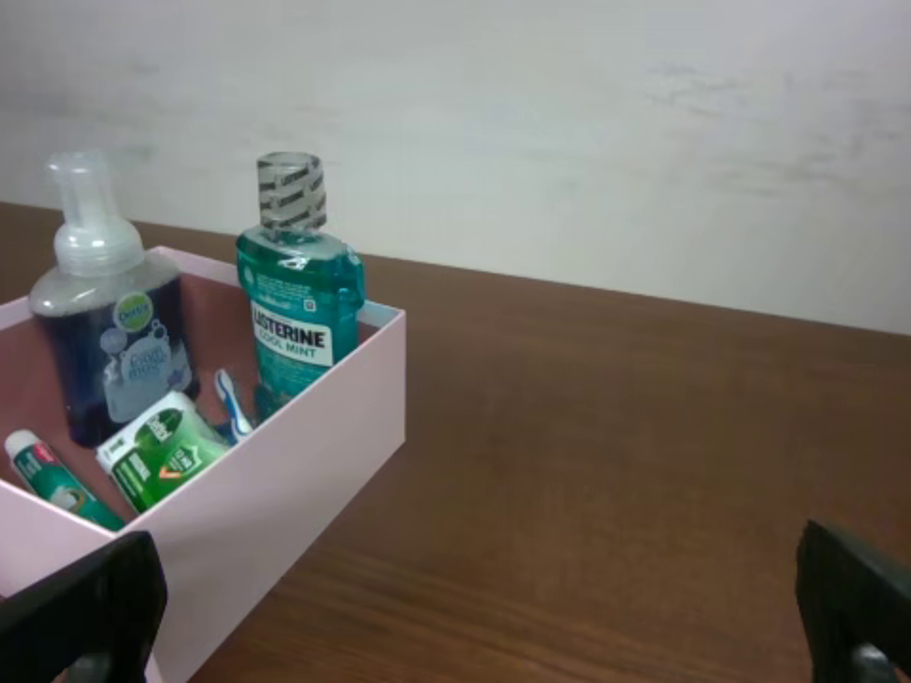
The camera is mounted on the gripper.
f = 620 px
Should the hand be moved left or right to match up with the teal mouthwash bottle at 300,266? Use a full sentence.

Horizontally, the teal mouthwash bottle at 300,266 is offset from the gripper to the left.

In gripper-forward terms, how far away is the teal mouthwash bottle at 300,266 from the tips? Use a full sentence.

Projected onto the approach axis, the distance from the fingertips to the teal mouthwash bottle at 300,266 comes to 22 cm.

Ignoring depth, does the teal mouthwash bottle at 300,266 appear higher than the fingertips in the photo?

Yes.

